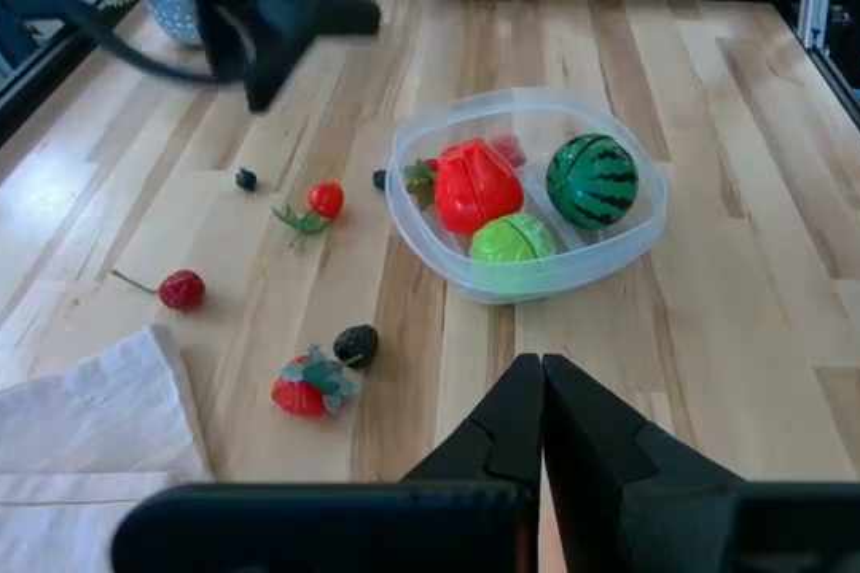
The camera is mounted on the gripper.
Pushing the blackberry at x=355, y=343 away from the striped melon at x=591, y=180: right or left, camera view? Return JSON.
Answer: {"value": "left"}
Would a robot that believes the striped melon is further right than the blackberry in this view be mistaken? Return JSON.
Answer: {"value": "no"}
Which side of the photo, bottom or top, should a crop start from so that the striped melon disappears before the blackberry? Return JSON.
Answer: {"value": "top"}
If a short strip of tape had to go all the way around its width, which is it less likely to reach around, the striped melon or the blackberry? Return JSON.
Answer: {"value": "the striped melon"}
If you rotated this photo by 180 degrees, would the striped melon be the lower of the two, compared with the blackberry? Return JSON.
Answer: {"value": "yes"}
